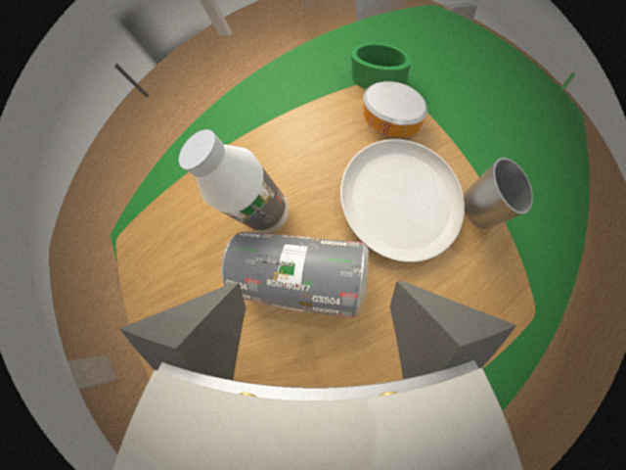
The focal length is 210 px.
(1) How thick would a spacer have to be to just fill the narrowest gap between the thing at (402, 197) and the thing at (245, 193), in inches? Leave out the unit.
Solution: 2.3
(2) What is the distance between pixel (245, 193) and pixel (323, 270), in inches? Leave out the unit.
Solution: 3.1
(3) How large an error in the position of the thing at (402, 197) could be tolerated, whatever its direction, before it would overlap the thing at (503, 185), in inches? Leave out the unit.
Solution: 0.3
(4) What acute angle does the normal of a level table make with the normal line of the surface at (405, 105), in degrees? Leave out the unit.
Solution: 0
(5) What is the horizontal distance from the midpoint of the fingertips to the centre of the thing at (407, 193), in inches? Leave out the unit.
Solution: 4.9
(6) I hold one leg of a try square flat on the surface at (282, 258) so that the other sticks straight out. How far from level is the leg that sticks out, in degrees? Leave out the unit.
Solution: 72
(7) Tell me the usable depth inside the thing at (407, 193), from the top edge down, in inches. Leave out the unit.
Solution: 0.5
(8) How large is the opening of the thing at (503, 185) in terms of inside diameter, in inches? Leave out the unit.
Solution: 2.2
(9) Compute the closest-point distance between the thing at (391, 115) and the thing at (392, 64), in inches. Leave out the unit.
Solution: 0.3
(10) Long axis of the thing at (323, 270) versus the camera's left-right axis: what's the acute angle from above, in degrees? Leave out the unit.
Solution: 7
